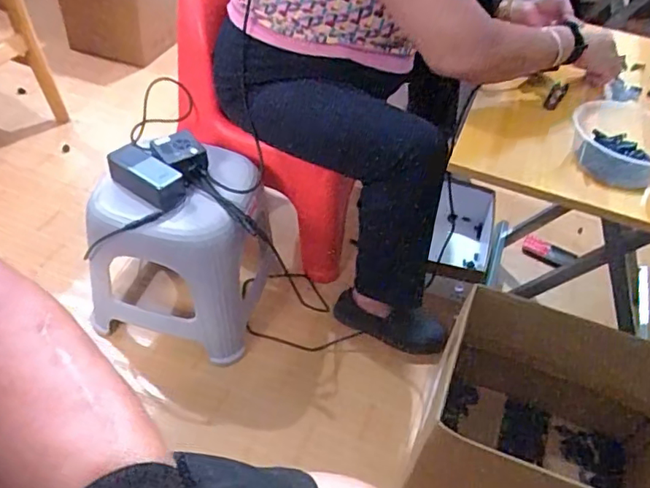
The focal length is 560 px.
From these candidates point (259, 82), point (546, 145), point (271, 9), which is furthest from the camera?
point (259, 82)

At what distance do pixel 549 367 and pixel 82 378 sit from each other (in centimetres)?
90.6

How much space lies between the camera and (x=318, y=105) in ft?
3.46

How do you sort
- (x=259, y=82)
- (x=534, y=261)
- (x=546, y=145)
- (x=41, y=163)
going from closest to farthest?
(x=546, y=145) → (x=259, y=82) → (x=534, y=261) → (x=41, y=163)

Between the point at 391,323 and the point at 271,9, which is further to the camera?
the point at 391,323

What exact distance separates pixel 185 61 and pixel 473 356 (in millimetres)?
863

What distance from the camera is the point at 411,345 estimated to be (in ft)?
3.79

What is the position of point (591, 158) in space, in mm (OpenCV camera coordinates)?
(362, -115, 756)

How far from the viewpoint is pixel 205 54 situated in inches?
45.77

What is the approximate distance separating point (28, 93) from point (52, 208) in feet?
1.60

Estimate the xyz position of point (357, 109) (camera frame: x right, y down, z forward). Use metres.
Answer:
(0.060, -0.249, 1.037)

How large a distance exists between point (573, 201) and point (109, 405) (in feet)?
2.08

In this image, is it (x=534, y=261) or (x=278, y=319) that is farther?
(x=534, y=261)

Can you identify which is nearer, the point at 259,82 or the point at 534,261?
the point at 259,82

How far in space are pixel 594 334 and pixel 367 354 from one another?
425 mm

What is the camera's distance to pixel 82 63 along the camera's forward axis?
208.5 centimetres

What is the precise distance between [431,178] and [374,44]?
0.27 metres

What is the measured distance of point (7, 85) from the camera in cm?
172.4

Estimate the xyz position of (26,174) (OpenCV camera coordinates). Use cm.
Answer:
(-81.4, -19.0, 151.8)

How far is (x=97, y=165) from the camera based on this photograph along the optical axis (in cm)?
155.4

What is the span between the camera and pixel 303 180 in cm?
116.0

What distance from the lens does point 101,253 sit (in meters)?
0.96

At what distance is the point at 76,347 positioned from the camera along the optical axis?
265mm
